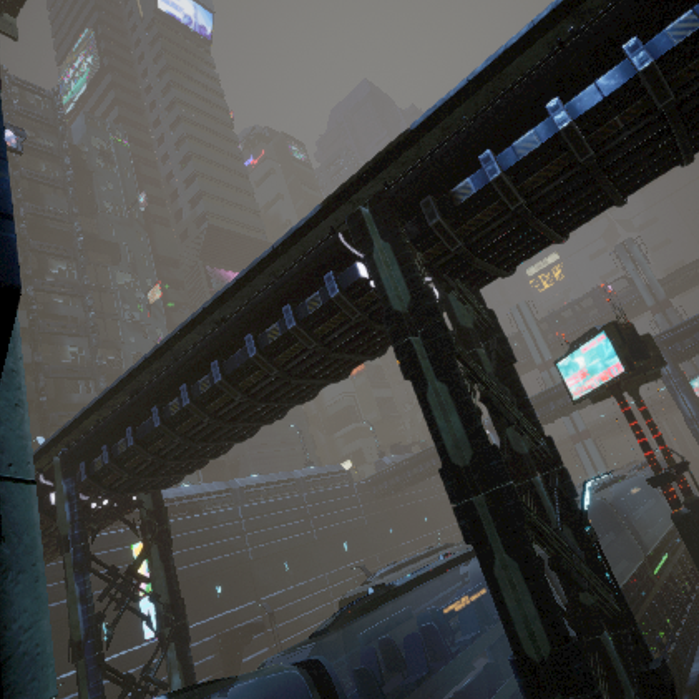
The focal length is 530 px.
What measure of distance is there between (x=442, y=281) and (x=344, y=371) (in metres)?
4.13

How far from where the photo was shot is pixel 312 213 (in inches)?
413

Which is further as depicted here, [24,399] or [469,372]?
[469,372]

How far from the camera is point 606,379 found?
14.9 meters

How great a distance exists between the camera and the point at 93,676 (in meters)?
15.7

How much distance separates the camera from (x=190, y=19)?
258 feet

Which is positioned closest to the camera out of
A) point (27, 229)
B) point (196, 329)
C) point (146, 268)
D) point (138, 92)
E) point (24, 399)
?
point (24, 399)

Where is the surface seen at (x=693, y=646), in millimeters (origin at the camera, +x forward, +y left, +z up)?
(14915, -10259, -8832)

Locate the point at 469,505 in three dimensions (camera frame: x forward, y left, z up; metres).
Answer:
(8.62, -2.00, -2.55)

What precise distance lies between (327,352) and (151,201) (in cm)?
6243

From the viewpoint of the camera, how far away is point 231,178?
69.7 meters

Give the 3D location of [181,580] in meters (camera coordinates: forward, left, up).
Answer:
(32.71, 9.43, -13.28)

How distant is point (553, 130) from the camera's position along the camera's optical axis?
8.13m

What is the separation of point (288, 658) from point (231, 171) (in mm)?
56554

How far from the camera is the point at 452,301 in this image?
1206cm

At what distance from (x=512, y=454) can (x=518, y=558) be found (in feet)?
10.2

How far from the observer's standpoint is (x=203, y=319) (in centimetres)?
1314

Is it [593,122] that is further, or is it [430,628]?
[430,628]

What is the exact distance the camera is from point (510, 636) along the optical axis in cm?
801

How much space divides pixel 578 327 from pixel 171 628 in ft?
177

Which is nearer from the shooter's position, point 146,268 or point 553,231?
point 553,231

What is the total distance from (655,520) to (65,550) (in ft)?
85.7

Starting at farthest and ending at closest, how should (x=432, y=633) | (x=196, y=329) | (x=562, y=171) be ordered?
1. (x=196, y=329)
2. (x=432, y=633)
3. (x=562, y=171)
